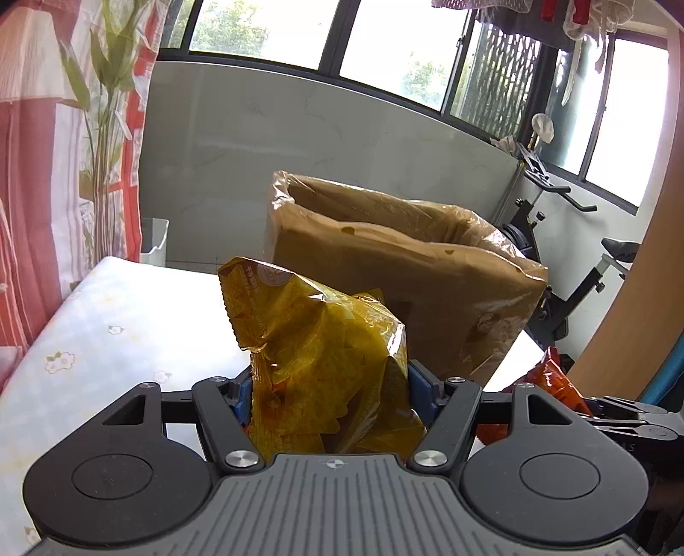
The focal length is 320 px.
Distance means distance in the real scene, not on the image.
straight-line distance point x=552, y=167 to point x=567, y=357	1.20 m
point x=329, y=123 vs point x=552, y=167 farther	Point x=552, y=167
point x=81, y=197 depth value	0.41 m
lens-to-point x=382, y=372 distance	0.11 m
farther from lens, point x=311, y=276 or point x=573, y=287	Point x=573, y=287
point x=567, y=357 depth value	1.29 m
